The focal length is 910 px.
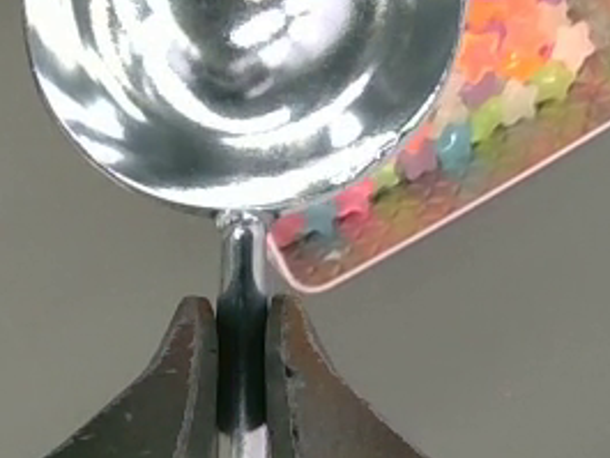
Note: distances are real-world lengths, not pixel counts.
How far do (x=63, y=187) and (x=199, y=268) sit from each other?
0.222 feet

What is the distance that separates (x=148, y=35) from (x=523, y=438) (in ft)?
1.38

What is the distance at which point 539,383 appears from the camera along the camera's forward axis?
0.48m

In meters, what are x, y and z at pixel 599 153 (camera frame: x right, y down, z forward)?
(0.141, -0.037, 0.437)

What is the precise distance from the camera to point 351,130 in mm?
122

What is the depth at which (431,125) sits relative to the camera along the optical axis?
1.268 feet

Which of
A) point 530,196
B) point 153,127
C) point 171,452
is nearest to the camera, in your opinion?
point 171,452

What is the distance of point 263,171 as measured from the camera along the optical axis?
0.12m

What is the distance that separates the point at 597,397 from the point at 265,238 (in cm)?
40.8

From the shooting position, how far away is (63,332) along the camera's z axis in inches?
14.52

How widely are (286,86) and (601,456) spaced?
452mm

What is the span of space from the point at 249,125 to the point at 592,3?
0.992ft

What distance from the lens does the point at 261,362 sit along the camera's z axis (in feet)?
0.39

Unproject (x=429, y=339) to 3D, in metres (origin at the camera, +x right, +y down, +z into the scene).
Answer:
(0.059, 0.053, 0.439)

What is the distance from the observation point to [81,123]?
0.12 m

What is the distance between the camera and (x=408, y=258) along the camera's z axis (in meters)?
0.42

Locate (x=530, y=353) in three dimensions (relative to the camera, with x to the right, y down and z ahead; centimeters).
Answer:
(11.4, 6.3, 46.6)

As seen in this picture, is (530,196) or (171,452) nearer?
(171,452)

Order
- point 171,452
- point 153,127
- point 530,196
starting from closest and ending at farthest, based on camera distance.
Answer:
point 171,452
point 153,127
point 530,196

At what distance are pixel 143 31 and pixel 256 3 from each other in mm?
15

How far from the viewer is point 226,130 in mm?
120
